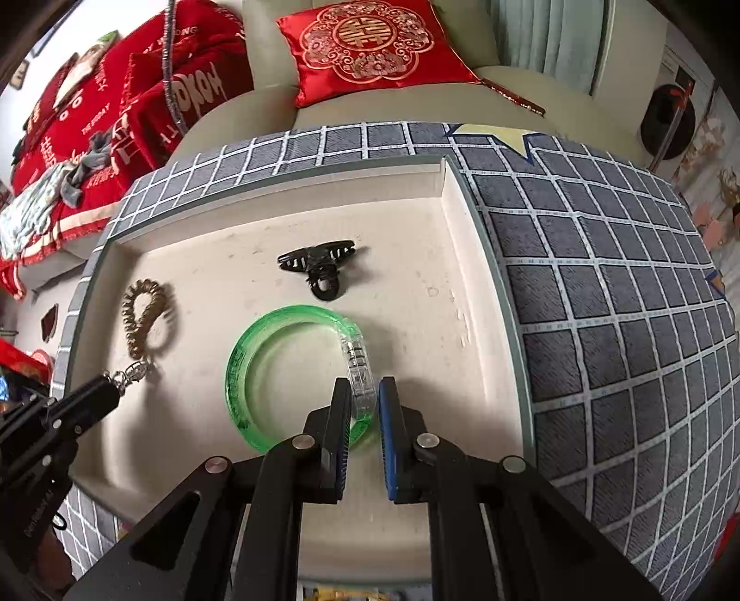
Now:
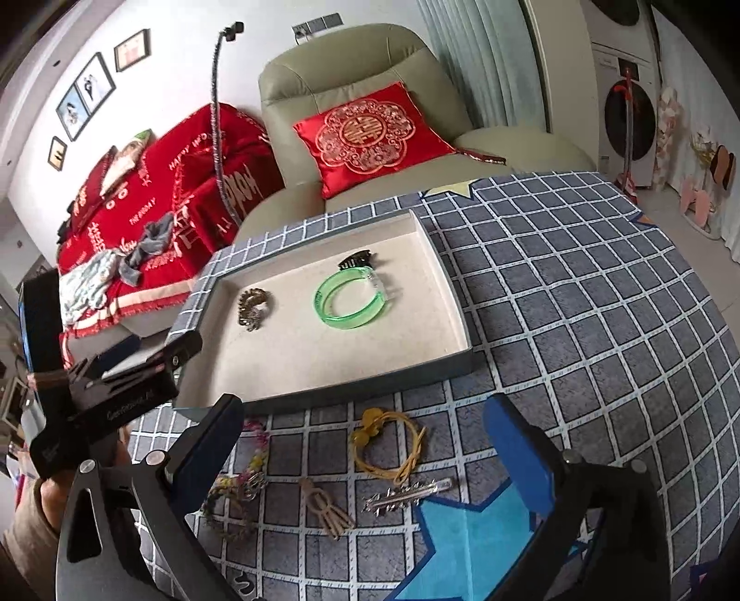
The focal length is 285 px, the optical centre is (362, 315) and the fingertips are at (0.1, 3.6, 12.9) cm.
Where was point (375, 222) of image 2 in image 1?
[369, 168]
